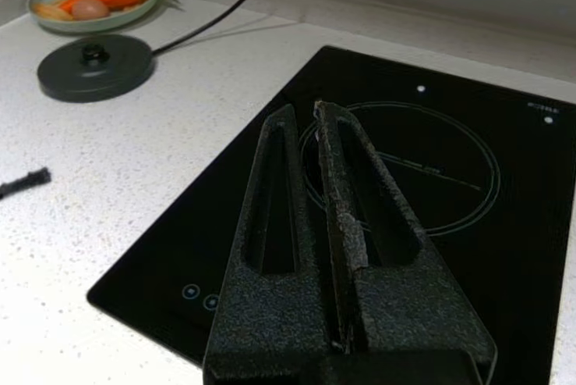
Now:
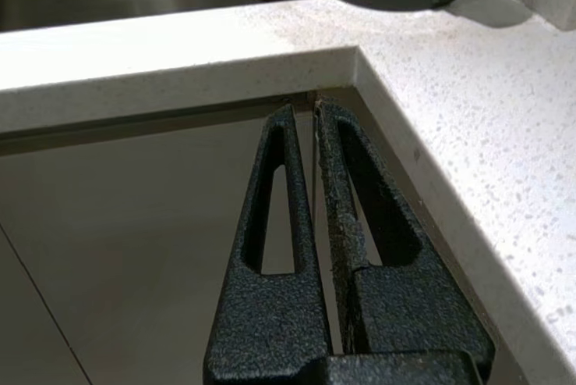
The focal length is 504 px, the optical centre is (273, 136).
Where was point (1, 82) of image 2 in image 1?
out of view
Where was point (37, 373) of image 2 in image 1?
out of view
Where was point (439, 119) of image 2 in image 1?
[116, 213]
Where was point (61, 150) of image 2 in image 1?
out of view
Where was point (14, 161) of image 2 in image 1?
out of view
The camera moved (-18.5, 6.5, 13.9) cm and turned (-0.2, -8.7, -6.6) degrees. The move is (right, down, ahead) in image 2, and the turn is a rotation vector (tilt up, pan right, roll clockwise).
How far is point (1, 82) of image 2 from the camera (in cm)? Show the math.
Match in image 1: out of view, so can't triangulate
Estimated depth: about 38.5 cm
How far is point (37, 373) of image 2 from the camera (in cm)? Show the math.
Match in image 1: out of view, so can't triangulate
Estimated depth: about 64.0 cm
